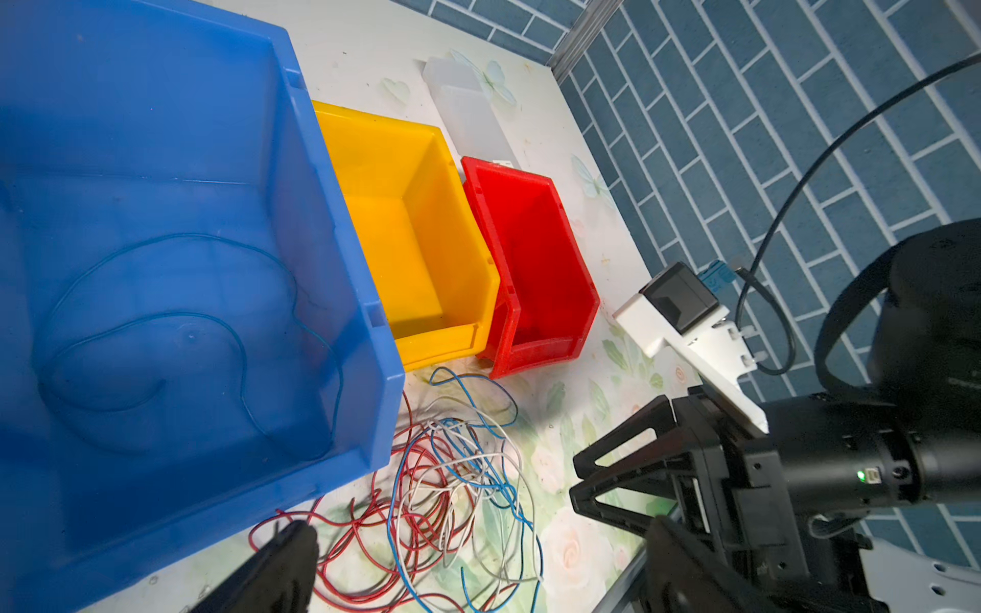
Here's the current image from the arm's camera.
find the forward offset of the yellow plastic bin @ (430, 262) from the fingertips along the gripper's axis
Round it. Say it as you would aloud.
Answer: twenty-five centimetres
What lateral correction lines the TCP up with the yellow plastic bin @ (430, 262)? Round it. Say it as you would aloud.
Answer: five centimetres left
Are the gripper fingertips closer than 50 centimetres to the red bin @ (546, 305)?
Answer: yes
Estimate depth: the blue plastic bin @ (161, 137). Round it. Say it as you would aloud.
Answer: twenty-one centimetres
